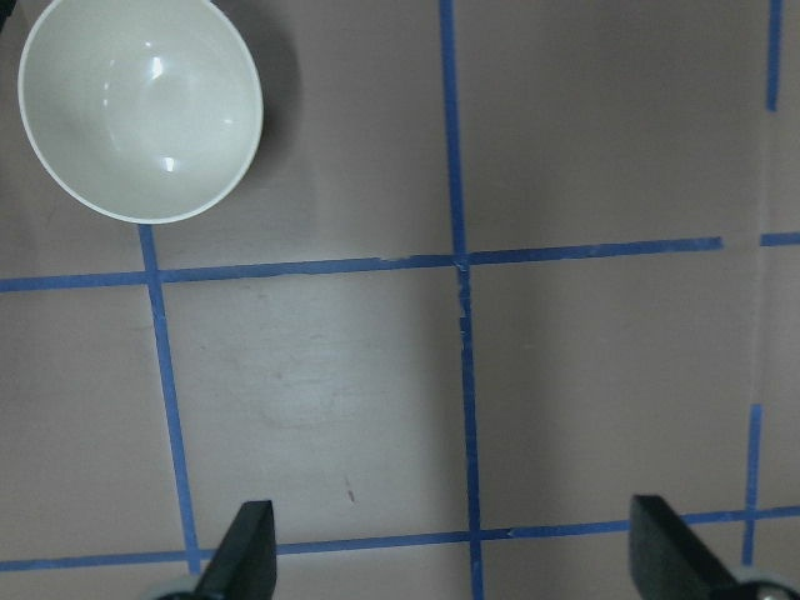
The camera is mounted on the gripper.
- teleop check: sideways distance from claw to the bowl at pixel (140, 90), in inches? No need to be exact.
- 8 in left.
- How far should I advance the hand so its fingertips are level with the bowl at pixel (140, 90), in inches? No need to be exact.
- 11 in.
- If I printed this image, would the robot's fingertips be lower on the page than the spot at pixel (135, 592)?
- No.
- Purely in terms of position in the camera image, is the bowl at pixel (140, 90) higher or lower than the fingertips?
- Higher.
